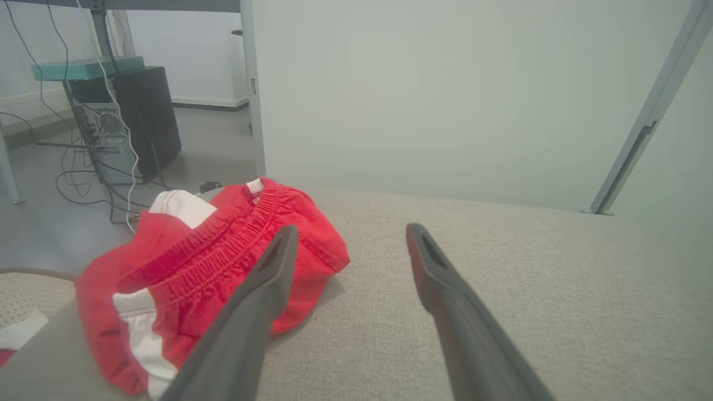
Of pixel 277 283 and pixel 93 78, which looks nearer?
pixel 277 283

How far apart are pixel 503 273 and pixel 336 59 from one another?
0.557 m

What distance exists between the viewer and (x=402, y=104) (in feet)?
2.189

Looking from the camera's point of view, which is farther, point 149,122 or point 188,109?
point 188,109

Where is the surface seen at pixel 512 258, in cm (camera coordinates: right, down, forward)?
(19.1, 8.0, 32.5)

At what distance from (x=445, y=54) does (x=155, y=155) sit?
1.322 meters

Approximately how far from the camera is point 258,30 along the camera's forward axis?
615mm

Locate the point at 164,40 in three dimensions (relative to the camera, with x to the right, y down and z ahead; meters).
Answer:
(-1.489, -1.200, 2.102)

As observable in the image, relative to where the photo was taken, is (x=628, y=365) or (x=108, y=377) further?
(x=628, y=365)

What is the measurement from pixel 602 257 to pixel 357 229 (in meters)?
0.320

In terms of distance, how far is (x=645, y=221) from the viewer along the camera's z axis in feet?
1.484

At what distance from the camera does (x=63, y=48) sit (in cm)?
135.6

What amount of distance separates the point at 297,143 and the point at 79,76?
2.523 ft

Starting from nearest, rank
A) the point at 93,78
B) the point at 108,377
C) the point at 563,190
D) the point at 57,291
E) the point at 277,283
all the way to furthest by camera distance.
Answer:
the point at 277,283
the point at 108,377
the point at 57,291
the point at 563,190
the point at 93,78

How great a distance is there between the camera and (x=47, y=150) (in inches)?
57.08

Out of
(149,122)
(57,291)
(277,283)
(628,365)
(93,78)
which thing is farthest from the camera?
(149,122)

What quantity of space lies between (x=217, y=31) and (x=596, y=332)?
2.602m

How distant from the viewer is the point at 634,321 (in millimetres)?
251

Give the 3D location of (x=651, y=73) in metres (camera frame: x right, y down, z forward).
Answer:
(0.697, -0.278, 0.594)

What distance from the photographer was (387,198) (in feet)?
1.506

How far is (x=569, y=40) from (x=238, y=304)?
2.633 feet

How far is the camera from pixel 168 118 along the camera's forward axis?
139.8 cm

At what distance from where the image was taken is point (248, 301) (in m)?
0.070
